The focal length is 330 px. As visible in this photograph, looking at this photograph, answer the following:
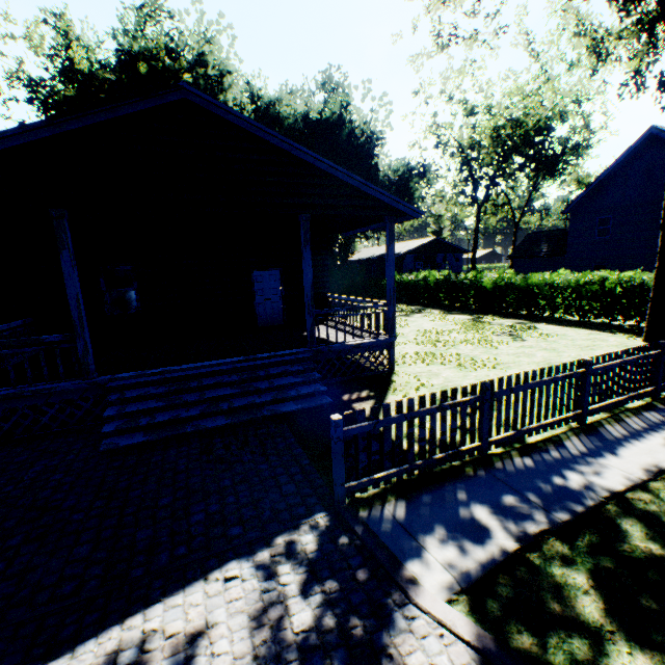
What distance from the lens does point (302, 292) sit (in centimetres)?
1372

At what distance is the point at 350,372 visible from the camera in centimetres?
1013

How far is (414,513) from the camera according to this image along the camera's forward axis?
412 cm

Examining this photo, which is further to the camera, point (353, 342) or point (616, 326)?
point (616, 326)

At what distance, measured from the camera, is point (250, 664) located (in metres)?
2.65

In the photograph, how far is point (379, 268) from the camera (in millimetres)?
49344

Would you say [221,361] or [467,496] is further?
[221,361]

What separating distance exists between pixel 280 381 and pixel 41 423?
491cm

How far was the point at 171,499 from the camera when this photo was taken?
187 inches

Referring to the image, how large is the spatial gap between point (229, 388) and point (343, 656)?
18.4 feet

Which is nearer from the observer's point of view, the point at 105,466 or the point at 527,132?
the point at 105,466

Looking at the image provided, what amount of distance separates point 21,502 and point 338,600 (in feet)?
16.0

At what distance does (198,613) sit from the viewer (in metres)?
3.09

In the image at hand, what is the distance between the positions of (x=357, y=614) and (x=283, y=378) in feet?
17.8

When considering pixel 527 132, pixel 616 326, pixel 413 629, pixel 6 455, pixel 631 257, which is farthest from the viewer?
pixel 527 132

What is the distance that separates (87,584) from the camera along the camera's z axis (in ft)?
11.4

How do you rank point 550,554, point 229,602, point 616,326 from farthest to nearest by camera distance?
point 616,326
point 550,554
point 229,602

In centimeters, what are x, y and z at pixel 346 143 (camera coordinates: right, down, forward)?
(157, -2116, 3731)

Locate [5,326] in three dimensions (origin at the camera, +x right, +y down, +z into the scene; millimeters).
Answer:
(-8699, -152, 8852)

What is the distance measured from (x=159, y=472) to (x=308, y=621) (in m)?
3.59

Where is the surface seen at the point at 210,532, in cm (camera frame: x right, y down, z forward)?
(-150, 246, 409)

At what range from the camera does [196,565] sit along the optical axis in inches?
143

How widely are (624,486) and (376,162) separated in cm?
4075
